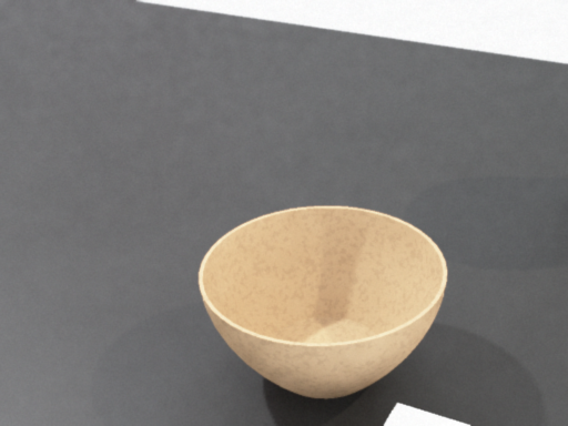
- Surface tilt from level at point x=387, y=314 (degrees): 53
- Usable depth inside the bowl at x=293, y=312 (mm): 36
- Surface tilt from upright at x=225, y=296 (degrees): 26
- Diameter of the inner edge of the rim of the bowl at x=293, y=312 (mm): 79
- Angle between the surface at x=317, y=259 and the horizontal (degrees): 62
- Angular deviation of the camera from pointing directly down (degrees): 60
